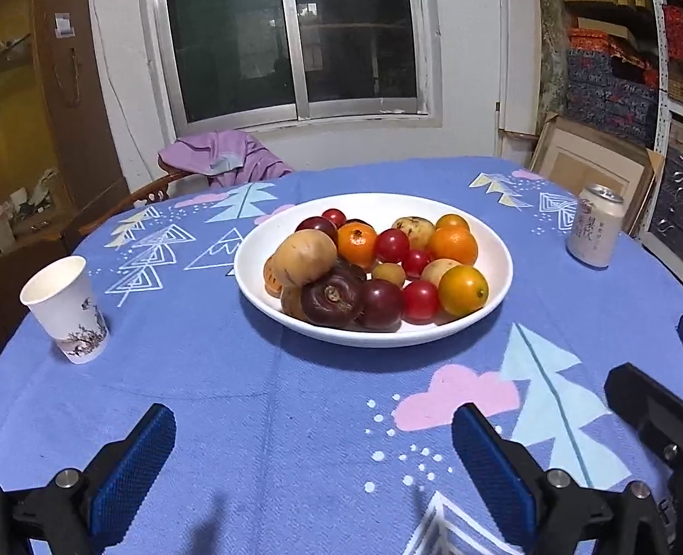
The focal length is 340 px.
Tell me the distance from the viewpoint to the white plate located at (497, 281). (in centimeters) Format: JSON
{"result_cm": 27}
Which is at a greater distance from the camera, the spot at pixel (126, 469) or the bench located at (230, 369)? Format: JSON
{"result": "bench located at (230, 369)"}
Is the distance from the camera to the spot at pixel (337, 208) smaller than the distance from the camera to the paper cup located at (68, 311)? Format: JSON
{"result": false}
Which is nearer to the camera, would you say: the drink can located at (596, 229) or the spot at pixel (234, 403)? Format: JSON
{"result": "spot at pixel (234, 403)"}
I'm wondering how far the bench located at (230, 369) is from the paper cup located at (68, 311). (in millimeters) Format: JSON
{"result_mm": 152}
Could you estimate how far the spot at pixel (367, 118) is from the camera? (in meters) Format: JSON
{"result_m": 1.33}
